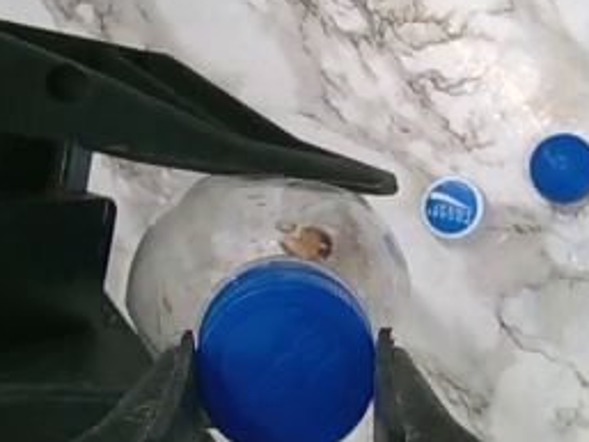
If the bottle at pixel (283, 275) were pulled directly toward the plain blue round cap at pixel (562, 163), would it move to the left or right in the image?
Right
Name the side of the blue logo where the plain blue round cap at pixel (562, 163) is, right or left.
Right
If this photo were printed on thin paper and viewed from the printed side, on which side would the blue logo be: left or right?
Right
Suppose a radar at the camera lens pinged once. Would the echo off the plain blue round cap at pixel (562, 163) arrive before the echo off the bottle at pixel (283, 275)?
No
